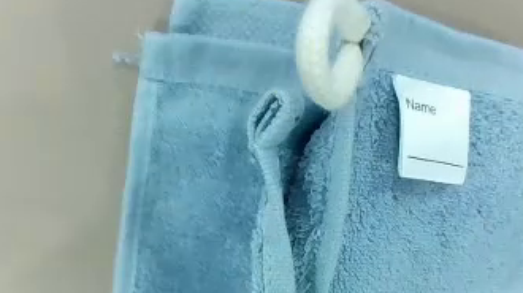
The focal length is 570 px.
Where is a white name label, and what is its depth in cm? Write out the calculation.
Location: (431, 111)
Opposite edges: (428, 180), (432, 85)
Apparent size = √((432 - 428)² + (180 - 85)²) = 95 px
True size ≈ 3.5 cm
Distance from the camera = focal length × true size / apparent size = 570 × 3.5 / 95 = 21.0 cm
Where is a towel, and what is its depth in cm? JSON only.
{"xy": [273, 216], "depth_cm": 14.2}
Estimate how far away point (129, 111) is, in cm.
21.1
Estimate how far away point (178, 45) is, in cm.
20.3
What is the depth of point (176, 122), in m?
0.205
